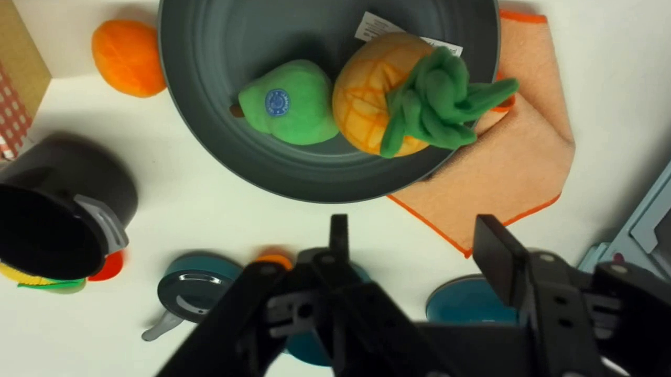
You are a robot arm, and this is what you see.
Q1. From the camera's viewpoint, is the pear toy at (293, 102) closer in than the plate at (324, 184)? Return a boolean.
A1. true

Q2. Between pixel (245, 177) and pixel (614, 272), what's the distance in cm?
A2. 29.4 cm

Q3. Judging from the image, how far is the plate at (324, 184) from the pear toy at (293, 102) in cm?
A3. 11.5 cm

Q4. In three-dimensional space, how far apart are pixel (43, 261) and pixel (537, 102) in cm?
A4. 47.8 cm

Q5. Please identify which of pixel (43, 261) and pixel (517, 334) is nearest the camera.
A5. pixel (517, 334)

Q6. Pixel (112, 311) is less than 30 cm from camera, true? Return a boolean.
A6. false

